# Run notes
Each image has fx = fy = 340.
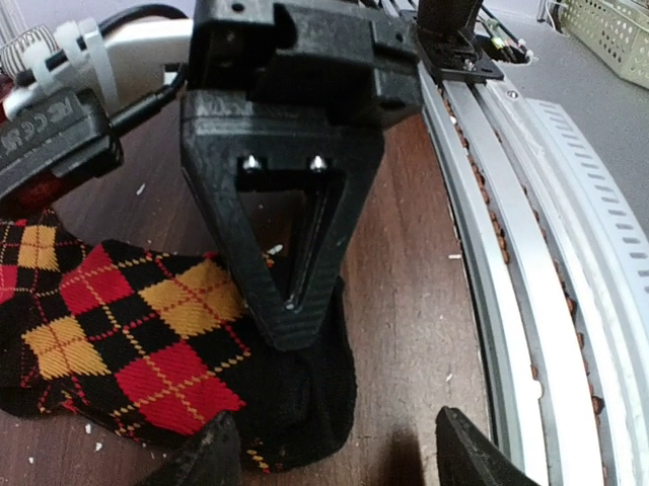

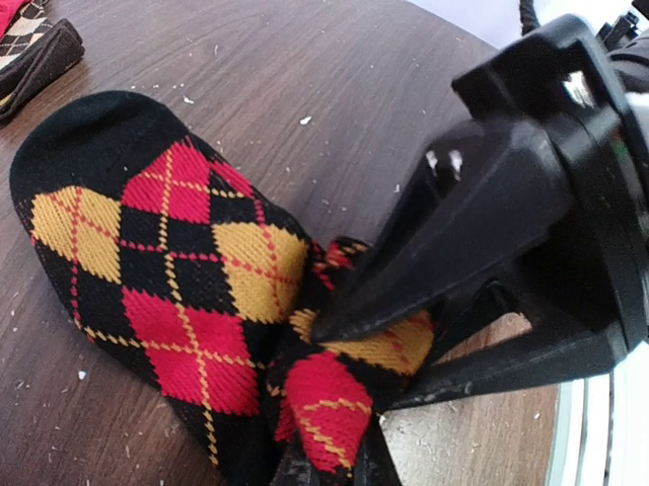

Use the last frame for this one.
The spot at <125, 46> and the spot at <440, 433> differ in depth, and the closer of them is the spot at <440, 433>.
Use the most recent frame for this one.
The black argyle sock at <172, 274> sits 4 in from the camera.
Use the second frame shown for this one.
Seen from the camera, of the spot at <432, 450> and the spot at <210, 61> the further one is the spot at <210, 61>.
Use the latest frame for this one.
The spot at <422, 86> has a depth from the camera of 10 in.
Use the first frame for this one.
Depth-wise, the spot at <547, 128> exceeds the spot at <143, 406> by 4 in.
